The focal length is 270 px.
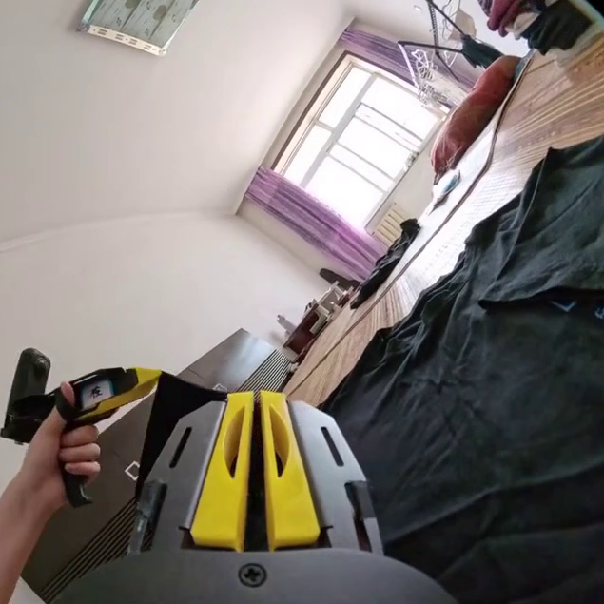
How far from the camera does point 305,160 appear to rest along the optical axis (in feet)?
15.093

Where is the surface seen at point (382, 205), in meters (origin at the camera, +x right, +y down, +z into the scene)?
(1.360, -1.611, 4.360)

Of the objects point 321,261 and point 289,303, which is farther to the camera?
point 321,261

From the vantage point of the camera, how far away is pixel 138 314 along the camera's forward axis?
1.907 m

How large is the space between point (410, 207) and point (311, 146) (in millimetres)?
1964

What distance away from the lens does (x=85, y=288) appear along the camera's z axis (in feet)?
5.704

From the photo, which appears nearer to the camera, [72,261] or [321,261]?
[72,261]

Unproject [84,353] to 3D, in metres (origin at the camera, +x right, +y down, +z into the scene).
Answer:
(-1.422, 0.274, 1.354)

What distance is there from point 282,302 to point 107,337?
213.7 cm

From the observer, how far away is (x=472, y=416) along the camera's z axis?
0.156 metres

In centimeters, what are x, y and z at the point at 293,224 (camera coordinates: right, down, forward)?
(-11.9, -137.9, 473.0)

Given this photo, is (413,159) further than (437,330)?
Yes

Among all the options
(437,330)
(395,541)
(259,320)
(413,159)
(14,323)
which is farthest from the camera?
(413,159)

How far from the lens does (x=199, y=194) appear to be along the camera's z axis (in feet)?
12.382

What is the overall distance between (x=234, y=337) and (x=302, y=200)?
121.03 inches

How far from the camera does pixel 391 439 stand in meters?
0.214

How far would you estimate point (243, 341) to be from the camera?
2370 mm

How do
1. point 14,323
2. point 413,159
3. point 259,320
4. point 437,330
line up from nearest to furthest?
point 437,330 → point 14,323 → point 259,320 → point 413,159

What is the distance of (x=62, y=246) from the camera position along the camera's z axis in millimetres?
1905

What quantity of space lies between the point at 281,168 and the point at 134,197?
2805 millimetres

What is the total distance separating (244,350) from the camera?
226.2 centimetres

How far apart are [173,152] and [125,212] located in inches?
36.35

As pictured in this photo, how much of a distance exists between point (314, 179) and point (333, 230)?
105.0 cm
